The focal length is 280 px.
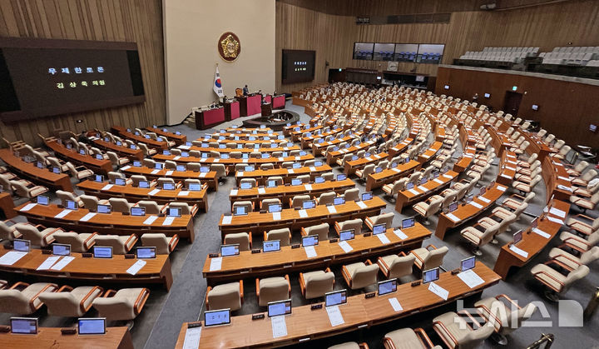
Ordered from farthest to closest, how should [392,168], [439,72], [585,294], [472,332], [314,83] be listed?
[314,83], [439,72], [392,168], [585,294], [472,332]

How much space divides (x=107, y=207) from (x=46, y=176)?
3.97 metres

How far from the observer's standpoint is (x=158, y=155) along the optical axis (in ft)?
37.5

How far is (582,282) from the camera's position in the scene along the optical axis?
589 cm

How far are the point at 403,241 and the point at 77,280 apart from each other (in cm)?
677

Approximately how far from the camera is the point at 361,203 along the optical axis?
7680 millimetres

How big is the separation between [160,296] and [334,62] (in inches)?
1257

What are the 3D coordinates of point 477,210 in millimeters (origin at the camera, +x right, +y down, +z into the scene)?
(4698, 942, 7320)

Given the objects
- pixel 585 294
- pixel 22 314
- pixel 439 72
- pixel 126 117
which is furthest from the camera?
pixel 439 72

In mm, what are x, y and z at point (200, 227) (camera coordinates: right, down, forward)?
(-2741, 1468, 7668)

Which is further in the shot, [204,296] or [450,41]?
[450,41]

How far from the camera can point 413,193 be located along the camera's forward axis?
8.33 metres

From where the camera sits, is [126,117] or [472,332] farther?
[126,117]

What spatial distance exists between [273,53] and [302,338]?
24123mm

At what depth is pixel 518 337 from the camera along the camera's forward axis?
15.3 feet

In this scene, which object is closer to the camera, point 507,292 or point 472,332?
point 472,332

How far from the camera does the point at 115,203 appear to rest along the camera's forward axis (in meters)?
7.22

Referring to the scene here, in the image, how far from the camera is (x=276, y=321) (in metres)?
4.12

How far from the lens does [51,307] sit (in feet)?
14.5

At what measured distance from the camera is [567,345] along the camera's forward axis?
4.56 meters

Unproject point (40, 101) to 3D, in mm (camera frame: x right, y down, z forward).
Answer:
(-11438, -3231, 12273)

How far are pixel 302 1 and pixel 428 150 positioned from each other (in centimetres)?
2175

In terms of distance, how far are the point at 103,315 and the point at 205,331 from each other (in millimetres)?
1917
